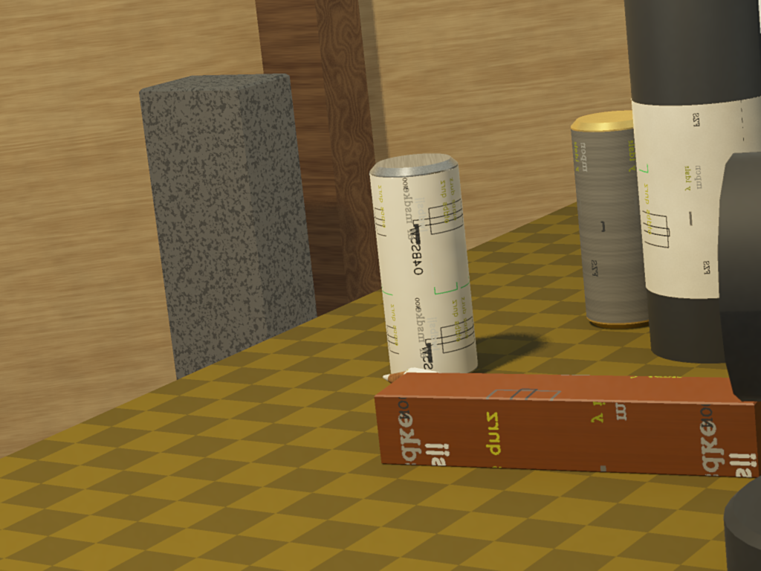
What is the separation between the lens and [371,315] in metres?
1.432

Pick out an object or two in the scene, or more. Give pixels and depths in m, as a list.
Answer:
- box (570, 424): 1.055 m

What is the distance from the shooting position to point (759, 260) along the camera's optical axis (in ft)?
2.676

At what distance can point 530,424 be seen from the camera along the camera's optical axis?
1.064 meters

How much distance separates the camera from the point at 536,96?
378.8cm

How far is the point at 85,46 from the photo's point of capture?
367.3 centimetres

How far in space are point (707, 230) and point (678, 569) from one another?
33.8 centimetres

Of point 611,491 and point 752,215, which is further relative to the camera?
point 611,491

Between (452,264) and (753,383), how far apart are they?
406 millimetres

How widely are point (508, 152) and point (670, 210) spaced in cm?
259.6

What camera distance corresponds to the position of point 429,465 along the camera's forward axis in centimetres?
109.4

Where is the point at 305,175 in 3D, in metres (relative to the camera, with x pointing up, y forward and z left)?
(0.188, 3.524, 0.128)

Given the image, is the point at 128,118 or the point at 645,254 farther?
the point at 128,118

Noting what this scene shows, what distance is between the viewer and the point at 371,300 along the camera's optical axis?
1.476 meters

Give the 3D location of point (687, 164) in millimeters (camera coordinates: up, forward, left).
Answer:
(70, 1203, -178)

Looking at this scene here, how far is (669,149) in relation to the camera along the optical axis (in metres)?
1.207

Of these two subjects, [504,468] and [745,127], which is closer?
[504,468]

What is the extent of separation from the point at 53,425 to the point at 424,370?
2.684m
